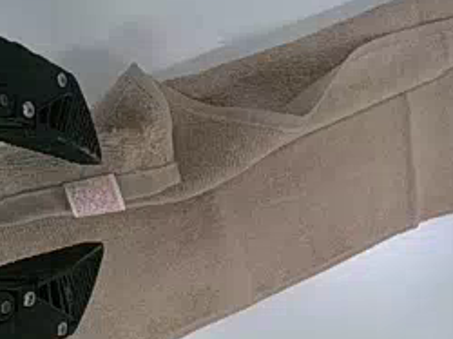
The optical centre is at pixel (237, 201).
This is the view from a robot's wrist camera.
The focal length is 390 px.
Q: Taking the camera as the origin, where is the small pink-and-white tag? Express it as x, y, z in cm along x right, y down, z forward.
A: (-8.6, -0.3, 23.8)
